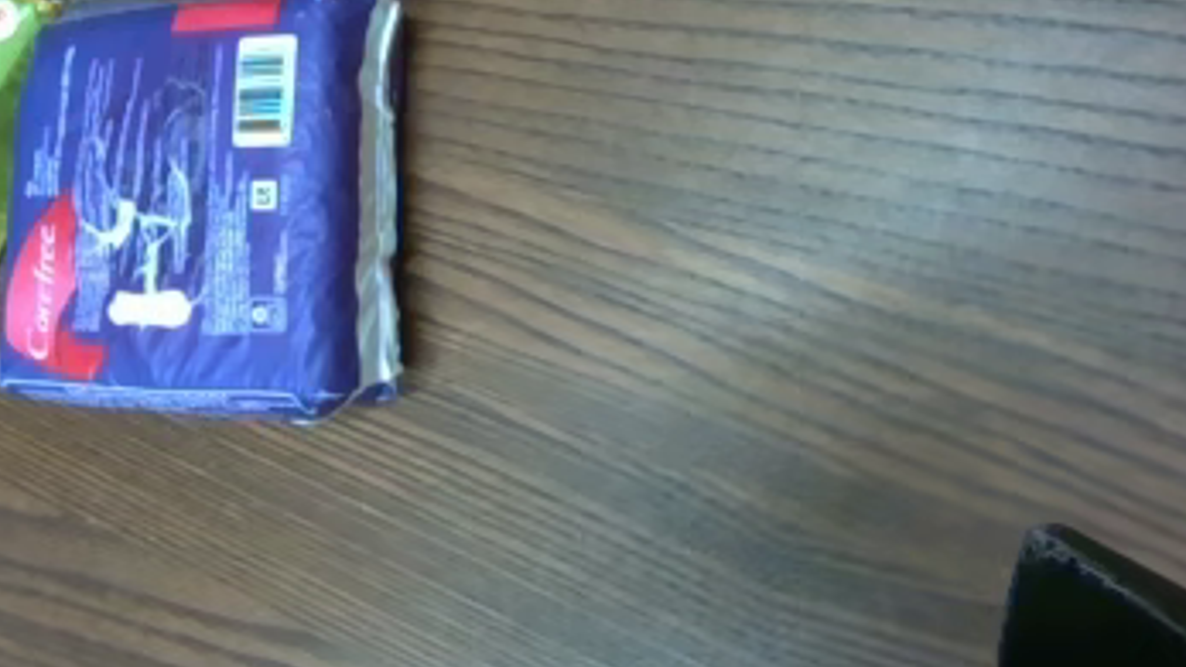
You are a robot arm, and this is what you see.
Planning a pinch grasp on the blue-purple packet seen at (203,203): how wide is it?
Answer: About 4.8 inches.
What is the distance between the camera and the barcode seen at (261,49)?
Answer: About 12.8 inches.
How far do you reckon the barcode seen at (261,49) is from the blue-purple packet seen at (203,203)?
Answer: About 1.9 inches.
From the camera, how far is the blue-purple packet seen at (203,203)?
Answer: About 12.7 inches.
